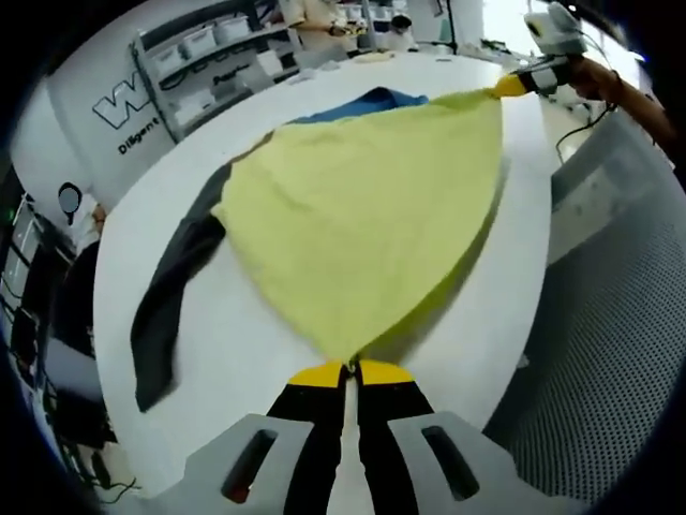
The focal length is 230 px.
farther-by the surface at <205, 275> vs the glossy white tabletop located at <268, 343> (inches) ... 2.2
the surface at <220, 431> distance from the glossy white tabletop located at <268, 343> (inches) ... 3.8
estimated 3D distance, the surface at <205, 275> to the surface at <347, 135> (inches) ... 11.0
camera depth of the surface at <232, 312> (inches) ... 7.5
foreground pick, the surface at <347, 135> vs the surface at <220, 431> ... surface at <220, 431>
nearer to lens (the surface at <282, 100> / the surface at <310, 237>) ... surface at <310, 237>
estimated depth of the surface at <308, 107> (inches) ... 19.0
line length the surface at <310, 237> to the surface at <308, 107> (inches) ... 18.0
